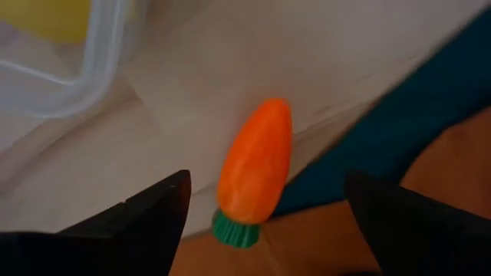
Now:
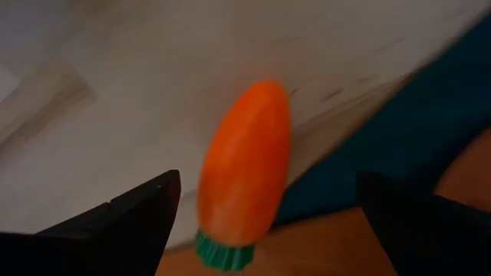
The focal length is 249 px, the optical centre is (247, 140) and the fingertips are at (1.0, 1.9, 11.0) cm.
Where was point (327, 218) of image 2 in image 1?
[318, 209]
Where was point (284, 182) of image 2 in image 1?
[285, 177]
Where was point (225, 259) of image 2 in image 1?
[237, 236]
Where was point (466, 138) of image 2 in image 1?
[420, 146]
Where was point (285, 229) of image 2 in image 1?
[282, 219]
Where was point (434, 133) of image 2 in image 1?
[398, 142]
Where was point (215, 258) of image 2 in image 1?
[230, 236]
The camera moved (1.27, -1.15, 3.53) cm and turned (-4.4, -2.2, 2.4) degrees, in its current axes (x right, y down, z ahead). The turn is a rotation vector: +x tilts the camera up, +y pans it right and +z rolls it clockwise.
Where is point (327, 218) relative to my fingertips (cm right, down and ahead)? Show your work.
Same point in image 1: (318, 209)
Lens distortion: small
Corrected for the turn = (318, 209) rotated by (4.4, 2.2, -2.4) degrees = (330, 186)
Disparity in y = 186 - 218 = -32 px
Pixels from centre = 186 - 140 = 46 px
Depth = (focal length · move down - pixels from centre · move ahead) / disparity = (249 · (-1.15) - 46 · 3.53) / (-32) = (-286.35 - 162.38) / (-32) = -448.73 / (-32) = 14.0 cm
Right of the camera = (x - centre x) · depth / focal length = (327 - 247) · 14.0 / 249 = 4.5 cm
Down from the camera = (y - centre y) · depth / focal length = (218 - 140) · 14.0 / 249 = 4.4 cm
From the fingertips = (right, down, depth) - fingertips = (4.5, 4.4, 14.0) - (1.0, 1.9, 11.0) = (3.5, 2.5, 3.0) cm
Between the fingers? no
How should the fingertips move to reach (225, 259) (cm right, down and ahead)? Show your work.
Same point in image 1: (237, 236)
Lens distortion: small
Corrected for the turn = (237, 236) rotated by (4.4, 2.2, -2.4) degrees = (250, 215)
Disparity in y = 215 - 259 = -44 px
Pixels from centre = 215 - 140 = 75 px
Depth = (focal length · move down - pixels from centre · move ahead) / disparity = (249 · (-1.15) - 75 · 3.53) / (-44) = (-286.35 - 264.75) / (-44) = -551.1 / (-44) = 12.5 cm
Right of the camera = (x - centre x) · depth / focal length = (225 - 247) · 12.5 / 249 = -1.1 cm
Down from the camera = (y - centre y) · depth / focal length = (259 - 140) · 12.5 / 249 = 6.0 cm
From the fingertips = (right, down, depth) - fingertips = (-1.1, 6.0, 12.5) - (1.0, 1.9, 11.0) = (-2.1, 4.1, 1.5) cm
Between the fingers? no
